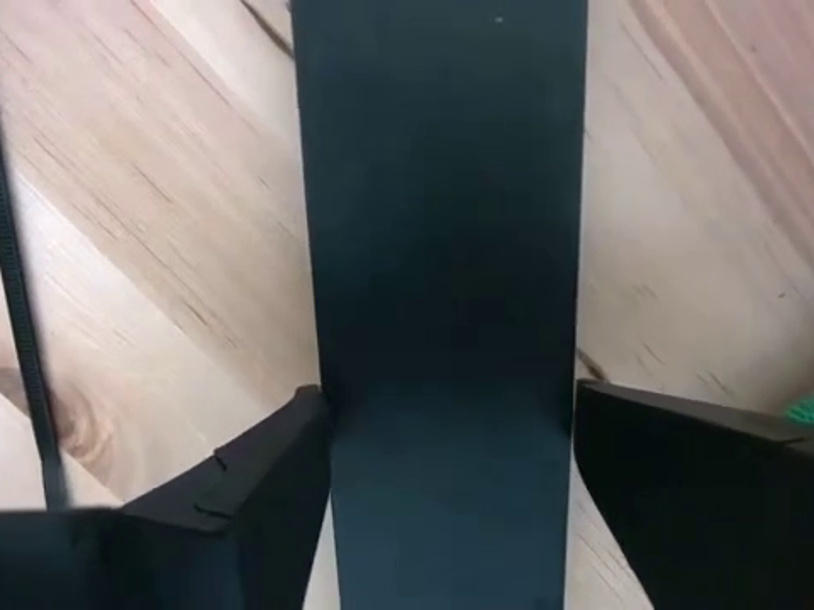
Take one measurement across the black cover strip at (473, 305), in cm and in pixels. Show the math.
True span ≈ 4.6 cm
Edges: (316, 305), (574, 305)
Span in pixels = 574 - 316 = 258 px
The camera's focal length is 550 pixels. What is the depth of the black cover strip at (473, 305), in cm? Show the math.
Depth = focal length × true span / span in pixels = 550 × 4.6 / 258 = 9.8 cm
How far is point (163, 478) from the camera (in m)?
0.123
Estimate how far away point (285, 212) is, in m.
0.106
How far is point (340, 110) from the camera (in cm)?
9.2
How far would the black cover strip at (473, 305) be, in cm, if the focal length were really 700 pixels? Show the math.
Depth = focal length × true span / span in pixels = 700 × 4.6 / 258 = 12.5 cm
